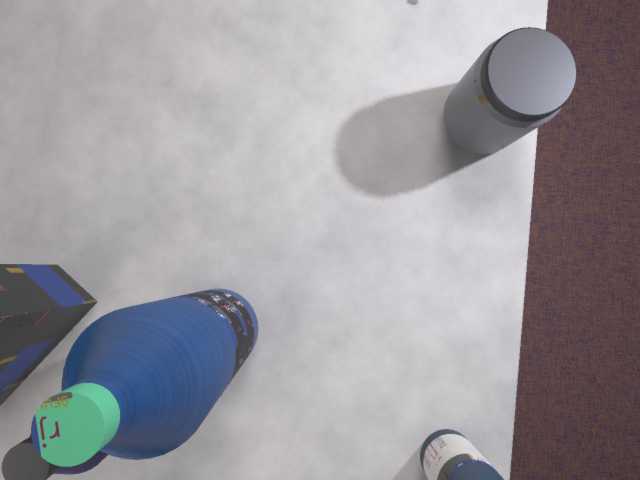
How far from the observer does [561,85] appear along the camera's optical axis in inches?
15.76

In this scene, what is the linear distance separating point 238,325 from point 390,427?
22.4 centimetres

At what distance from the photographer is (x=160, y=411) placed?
23.3 cm

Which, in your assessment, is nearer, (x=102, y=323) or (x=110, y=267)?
(x=102, y=323)

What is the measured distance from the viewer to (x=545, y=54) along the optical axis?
402 millimetres

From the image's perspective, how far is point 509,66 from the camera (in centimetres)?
40.0

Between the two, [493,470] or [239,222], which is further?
[239,222]

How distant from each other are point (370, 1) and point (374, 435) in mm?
483

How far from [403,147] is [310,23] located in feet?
0.577

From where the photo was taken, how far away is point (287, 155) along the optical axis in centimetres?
51.4

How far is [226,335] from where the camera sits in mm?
330

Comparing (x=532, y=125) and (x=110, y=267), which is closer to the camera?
(x=532, y=125)

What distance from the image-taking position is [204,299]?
368 millimetres

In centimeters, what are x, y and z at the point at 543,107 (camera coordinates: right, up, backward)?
(19.3, 11.4, -39.9)

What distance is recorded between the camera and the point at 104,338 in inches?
9.63

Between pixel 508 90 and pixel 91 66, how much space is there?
43.7 centimetres

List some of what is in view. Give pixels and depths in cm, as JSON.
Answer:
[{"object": "jar", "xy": [510, 90], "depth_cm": 39.9}]

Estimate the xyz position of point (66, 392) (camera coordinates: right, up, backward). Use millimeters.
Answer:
(-105, -63, -191)
